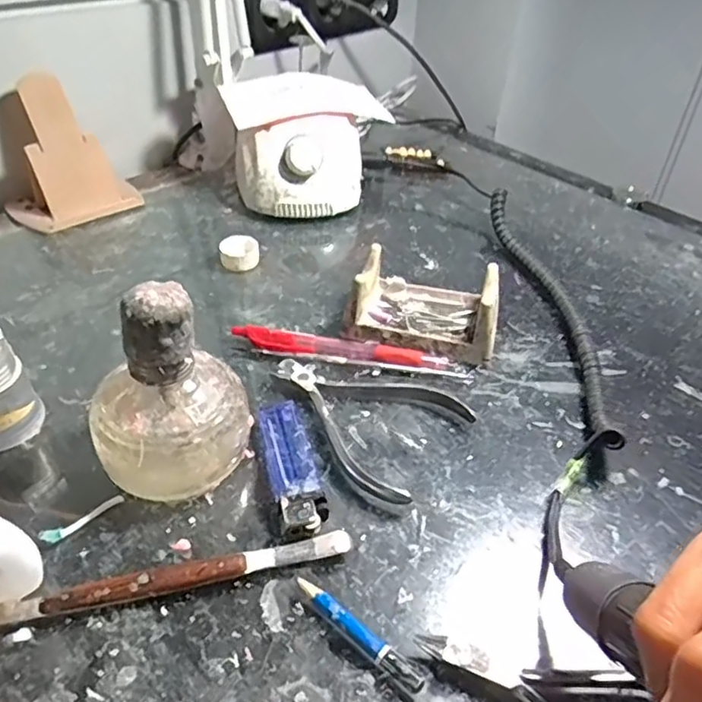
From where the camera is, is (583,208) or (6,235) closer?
(6,235)

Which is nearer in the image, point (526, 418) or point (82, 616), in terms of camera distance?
point (82, 616)

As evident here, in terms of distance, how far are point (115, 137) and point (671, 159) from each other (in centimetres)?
100.1

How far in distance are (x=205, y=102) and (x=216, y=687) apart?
0.46 metres

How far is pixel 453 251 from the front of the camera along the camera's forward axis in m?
0.49

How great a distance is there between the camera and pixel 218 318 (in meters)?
0.41

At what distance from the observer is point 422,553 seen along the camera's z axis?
0.28 m

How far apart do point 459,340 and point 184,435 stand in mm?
186

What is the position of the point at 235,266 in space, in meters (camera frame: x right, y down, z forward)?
(-0.088, -0.064, 0.455)

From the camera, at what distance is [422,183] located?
0.59 meters

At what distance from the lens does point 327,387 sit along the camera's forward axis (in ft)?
1.18

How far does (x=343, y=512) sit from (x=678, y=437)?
0.656 ft

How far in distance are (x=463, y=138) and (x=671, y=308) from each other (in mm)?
336

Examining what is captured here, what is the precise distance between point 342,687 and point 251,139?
414mm

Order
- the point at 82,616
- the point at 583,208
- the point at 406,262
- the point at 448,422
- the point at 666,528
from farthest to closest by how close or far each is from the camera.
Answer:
the point at 583,208 > the point at 406,262 > the point at 448,422 > the point at 666,528 > the point at 82,616

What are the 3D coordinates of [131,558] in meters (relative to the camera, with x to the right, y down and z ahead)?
(-0.101, 0.095, 0.276)

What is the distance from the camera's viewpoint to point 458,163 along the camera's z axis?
645 mm

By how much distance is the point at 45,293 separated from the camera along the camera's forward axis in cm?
42.9

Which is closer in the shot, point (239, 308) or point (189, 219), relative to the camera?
point (239, 308)

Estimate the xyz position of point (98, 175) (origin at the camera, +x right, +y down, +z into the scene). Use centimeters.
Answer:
(-21.4, -14.8, 50.8)

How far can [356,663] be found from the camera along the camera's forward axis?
0.24 metres

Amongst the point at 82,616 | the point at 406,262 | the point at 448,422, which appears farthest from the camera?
the point at 406,262

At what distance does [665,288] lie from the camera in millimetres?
463
